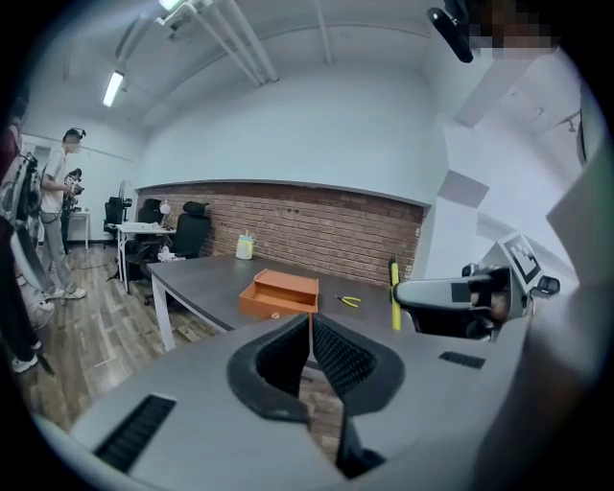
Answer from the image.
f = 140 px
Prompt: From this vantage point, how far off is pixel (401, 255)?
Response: I'd estimate 105.7 centimeters.

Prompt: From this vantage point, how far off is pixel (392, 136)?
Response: I'd estimate 90.7 centimeters.

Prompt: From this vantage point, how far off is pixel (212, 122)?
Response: I'd estimate 135.0 centimeters.

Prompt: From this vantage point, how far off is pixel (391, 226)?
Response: I'd estimate 106.9 centimeters.

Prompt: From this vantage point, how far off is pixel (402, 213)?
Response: I'd estimate 104.4 centimeters.

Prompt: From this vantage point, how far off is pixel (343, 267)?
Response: I'd estimate 116.8 centimeters.

